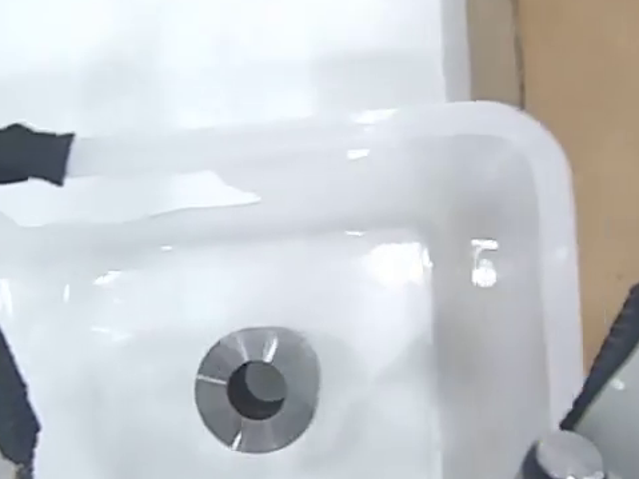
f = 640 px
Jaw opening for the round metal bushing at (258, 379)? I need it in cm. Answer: 3.8 centimeters
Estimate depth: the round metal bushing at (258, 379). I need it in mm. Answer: 193 millimeters
